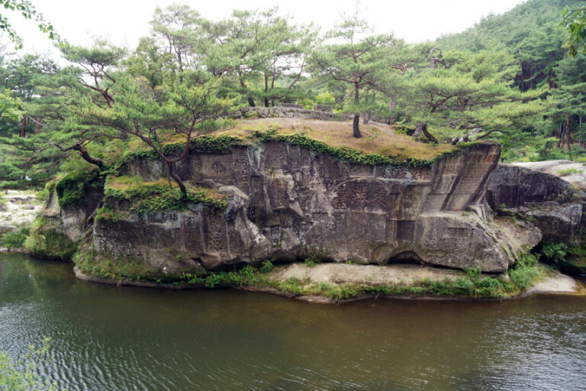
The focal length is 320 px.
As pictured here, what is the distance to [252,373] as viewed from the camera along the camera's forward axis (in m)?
8.29

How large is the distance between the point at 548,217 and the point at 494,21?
137ft

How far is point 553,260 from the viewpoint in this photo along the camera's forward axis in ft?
49.4

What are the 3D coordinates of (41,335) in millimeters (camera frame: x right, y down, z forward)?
(-7571, 4217, 9711)

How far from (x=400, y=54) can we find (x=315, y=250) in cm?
911

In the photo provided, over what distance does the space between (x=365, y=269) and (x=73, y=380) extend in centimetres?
1013

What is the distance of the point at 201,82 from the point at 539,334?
15.4 metres

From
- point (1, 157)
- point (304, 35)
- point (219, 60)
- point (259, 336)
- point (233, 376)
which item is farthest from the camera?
point (1, 157)

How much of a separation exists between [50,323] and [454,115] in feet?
56.2

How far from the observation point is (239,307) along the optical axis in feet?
38.7

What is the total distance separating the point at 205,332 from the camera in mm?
10094

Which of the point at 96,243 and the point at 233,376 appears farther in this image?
the point at 96,243

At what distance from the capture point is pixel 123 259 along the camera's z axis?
527 inches

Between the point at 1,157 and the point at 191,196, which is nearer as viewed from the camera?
the point at 191,196

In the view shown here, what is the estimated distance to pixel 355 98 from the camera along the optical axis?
1509 centimetres

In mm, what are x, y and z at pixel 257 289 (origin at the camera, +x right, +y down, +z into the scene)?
(-1457, 3838, 13242)

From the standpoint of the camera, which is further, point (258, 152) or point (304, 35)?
point (304, 35)

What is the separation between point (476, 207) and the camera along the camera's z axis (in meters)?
14.5

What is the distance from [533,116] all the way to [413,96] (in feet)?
16.2

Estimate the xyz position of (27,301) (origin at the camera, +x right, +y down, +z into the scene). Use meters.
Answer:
(-9.92, 3.94, 12.03)

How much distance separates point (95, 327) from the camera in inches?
404

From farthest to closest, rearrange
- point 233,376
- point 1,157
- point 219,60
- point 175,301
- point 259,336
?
1. point 1,157
2. point 219,60
3. point 175,301
4. point 259,336
5. point 233,376

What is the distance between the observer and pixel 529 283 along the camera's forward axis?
43.4 feet
